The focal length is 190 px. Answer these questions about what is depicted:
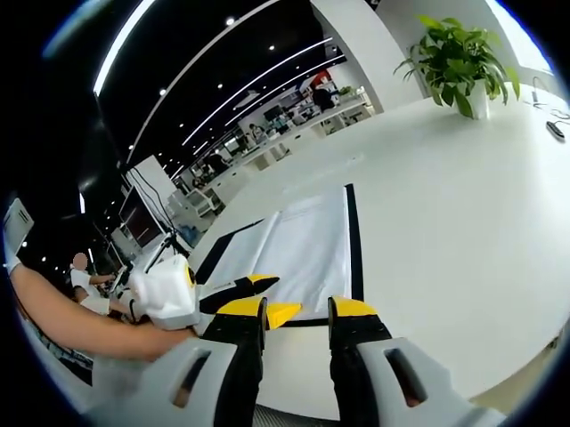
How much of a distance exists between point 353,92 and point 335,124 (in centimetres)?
106.8

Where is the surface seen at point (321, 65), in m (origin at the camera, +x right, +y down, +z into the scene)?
(0.976, -5.118, 4.734)

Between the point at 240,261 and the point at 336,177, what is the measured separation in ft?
1.092

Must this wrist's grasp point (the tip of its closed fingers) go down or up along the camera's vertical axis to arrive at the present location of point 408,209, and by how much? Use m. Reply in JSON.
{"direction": "up", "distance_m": 0.074}

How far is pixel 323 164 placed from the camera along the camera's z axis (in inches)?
25.74

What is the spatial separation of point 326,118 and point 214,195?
232.6 cm

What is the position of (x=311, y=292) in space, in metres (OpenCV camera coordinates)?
(0.023, 0.095, 0.226)

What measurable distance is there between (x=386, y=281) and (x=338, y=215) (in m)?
0.169

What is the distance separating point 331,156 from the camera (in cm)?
67.3

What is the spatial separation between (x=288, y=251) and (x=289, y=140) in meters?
2.319

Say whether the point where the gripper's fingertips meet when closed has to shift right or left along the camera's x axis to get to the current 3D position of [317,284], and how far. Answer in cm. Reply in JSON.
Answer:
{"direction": "right", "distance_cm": 2.8}

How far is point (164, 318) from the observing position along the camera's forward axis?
14.4cm

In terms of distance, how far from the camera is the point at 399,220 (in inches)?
10.01

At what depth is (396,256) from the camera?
211 millimetres

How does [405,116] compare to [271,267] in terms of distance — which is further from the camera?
[405,116]

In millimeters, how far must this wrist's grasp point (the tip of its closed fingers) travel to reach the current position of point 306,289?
115

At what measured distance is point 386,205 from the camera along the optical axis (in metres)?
0.298

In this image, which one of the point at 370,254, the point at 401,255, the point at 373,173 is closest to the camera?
the point at 401,255

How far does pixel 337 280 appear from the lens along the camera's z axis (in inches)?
8.70

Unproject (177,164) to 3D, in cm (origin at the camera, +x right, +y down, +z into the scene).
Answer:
(-351.3, -163.1, 479.9)

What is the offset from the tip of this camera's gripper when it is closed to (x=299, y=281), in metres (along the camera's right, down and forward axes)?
(0.006, 0.029, 0.131)

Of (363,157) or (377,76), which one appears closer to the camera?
(363,157)

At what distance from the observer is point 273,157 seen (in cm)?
357.1

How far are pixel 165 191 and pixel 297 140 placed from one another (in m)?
3.500

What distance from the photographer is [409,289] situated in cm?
16.7

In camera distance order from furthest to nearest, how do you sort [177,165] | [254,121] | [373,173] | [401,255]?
[254,121] > [177,165] > [373,173] > [401,255]

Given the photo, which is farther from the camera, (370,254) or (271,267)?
(271,267)
